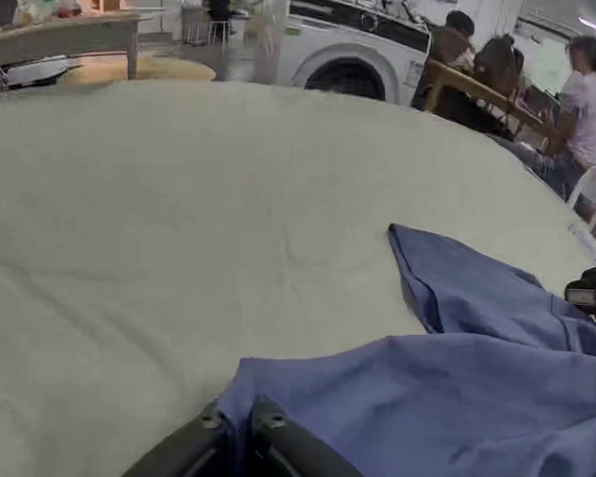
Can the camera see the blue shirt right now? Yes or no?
Yes.
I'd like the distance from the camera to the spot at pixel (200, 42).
About 465.6 cm.
